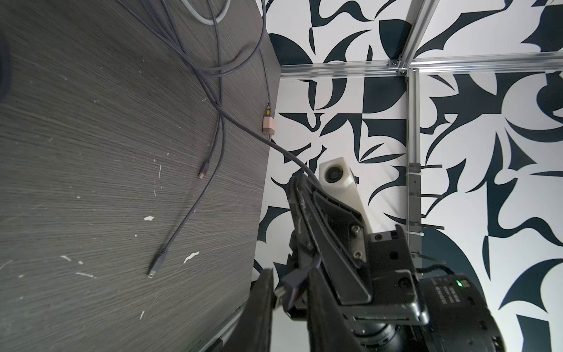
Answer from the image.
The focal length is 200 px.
### Check the distance from my fingertips to the plug at pixel (159,259).
About 25.8 cm.

